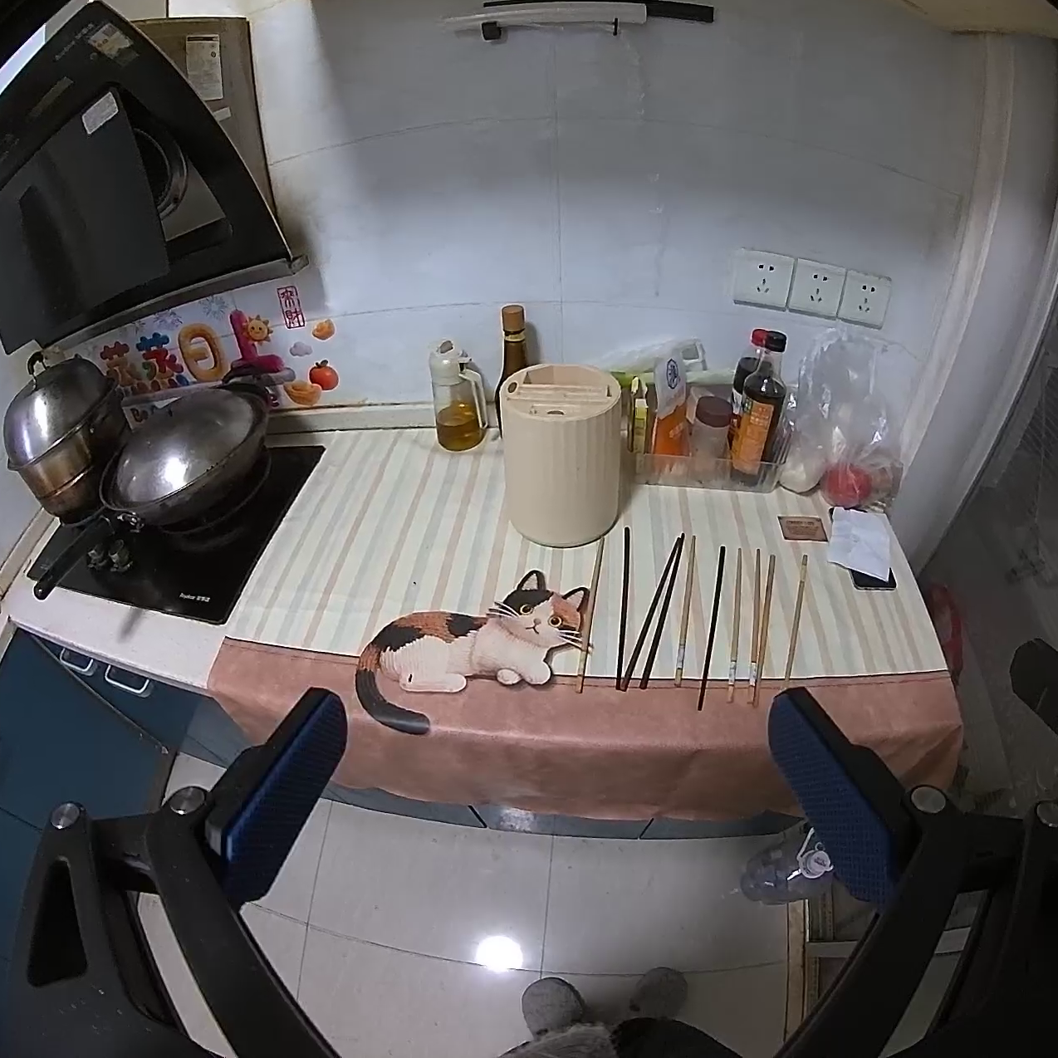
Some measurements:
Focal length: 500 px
Operator: If you flipped this picture across its vertical axis, on which side of the dark chopstick at pixel 674,557 would the printed cat be: left or right?
Robot: right
Operator: Is the printed cat's pixel column index in the image higher than the dark chopstick at pixel 674,557's?
Robot: no
